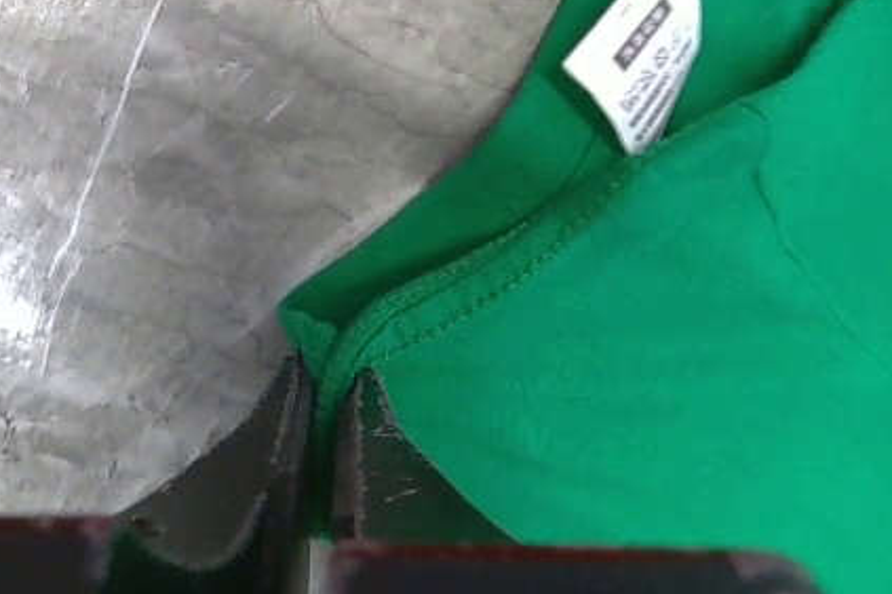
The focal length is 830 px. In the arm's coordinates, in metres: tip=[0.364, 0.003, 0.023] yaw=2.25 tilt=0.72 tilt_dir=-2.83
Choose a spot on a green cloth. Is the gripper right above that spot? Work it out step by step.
Green cloth: at (758, 333)
Where the gripper would land: (320, 361)
Error right in the picture ≈ 0.100 m
Error up in the picture ≈ -0.001 m
Picture right, in the arm's axes = (cos(yaw), sin(yaw)) = (cos(2.25), sin(2.25)) = (-0.628, 0.778)
Picture up, in the arm's axes = (-sin(yaw), cos(yaw)) = (-0.778, -0.628)
Move = error right · picture right + error up · picture up = 0.100 · (-0.628, 0.778) + (-0.001) · (-0.778, -0.628) = (-0.062, 0.078) m
Goal = tip + move = (0.364, 0.003) + (-0.062, 0.078) = (0.302, 0.081) m
Distance to move = √((-0.062)² + 0.078²) = 0.100 m
Lined up (within 0.02 m)? 0.100 ≥ 0.02, so no
